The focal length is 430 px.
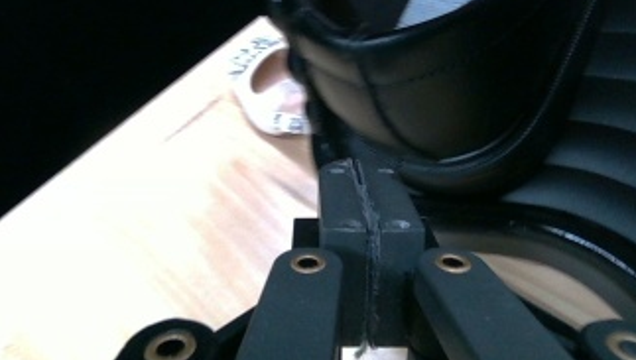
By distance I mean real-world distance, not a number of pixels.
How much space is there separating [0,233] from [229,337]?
0.45 meters

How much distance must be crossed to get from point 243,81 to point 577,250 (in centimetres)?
32.9

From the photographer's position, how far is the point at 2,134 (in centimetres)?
53.0

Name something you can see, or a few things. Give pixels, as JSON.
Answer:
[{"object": "black curved shell", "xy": [455, 85]}]

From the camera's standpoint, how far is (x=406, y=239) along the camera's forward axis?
0.08 metres

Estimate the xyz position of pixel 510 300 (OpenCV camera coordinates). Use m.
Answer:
(0.029, 0.018, 0.064)

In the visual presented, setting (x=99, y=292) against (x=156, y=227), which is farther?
(x=156, y=227)

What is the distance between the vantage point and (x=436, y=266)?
74mm

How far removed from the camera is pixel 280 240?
31.2cm

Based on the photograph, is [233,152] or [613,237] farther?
[233,152]

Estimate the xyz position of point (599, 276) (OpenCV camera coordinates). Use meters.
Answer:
(0.095, 0.033, 0.143)

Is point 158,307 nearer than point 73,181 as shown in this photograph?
Yes

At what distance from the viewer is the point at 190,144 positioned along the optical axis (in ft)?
1.34

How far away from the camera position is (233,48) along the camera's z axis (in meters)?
0.49

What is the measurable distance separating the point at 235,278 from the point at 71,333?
0.428ft

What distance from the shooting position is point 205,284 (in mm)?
308

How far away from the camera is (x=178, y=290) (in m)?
0.31
